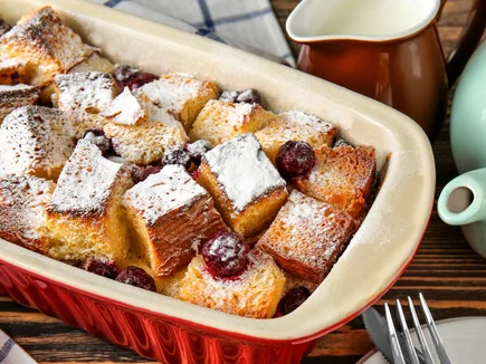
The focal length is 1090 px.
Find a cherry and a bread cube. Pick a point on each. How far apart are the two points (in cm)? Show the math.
Cherry: pixel (225, 254), depth ≈ 38.9 cm
Bread cube: pixel (89, 208), depth ≈ 39.9 cm
Offset across the image ≈ 5.3 cm
Depth offset = 39.9 − 38.9 = 1.0 cm
Distance = √(offset across the image² + depth offset²) = √(5.3² + 1.0²) = 5.4 cm
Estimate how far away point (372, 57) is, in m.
0.443
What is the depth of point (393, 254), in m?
0.383
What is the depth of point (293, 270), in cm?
40.4
